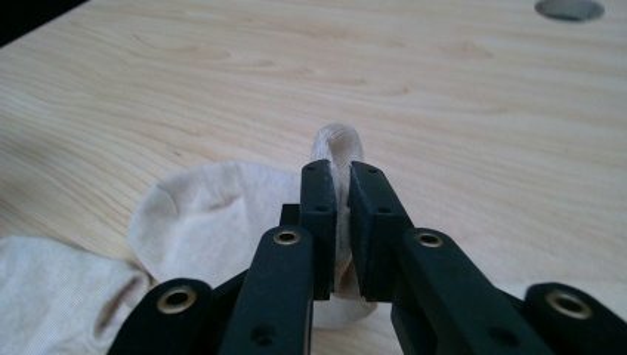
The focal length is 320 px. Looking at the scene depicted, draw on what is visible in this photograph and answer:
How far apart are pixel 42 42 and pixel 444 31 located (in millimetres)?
437

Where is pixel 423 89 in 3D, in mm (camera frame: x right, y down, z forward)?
(79, -63, 229)

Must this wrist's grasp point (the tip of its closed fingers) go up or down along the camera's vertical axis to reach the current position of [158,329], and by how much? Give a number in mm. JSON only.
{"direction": "down", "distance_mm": 18}

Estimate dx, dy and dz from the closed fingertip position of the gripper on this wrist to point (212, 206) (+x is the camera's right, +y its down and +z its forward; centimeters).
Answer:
(-6.3, 0.9, 6.1)

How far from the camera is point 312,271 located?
0.063 metres

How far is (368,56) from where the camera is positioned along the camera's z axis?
0.264m

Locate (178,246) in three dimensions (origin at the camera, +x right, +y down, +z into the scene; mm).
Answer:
(-69, 35, 164)

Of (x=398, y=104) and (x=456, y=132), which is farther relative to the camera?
(x=398, y=104)

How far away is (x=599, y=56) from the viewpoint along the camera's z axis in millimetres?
227

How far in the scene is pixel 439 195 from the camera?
17.3cm

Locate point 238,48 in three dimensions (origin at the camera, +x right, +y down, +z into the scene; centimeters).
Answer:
(-7.0, -12.1, 30.1)

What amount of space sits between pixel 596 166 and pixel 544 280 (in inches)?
3.12

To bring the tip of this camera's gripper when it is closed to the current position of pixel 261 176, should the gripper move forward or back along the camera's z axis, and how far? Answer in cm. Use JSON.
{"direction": "forward", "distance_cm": 6.7}

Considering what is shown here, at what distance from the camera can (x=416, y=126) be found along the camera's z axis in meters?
0.207

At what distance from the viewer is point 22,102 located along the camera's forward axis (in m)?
0.291

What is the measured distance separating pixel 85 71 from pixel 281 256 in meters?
0.350

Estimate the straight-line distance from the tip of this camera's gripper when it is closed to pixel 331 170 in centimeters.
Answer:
1.5

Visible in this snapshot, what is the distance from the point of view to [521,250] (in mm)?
148

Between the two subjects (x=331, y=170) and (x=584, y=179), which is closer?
(x=331, y=170)

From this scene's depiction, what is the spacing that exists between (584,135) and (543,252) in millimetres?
88

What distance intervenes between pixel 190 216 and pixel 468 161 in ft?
0.518

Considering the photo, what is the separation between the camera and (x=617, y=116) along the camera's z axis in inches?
7.53

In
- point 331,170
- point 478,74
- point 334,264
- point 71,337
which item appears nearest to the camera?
point 334,264

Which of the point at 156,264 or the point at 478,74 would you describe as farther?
the point at 478,74

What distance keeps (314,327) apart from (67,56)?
15.00 inches

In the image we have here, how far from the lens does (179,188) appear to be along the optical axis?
17.5 centimetres

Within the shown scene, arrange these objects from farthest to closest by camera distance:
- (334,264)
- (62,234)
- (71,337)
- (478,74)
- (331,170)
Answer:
(478,74) → (62,234) → (71,337) → (331,170) → (334,264)
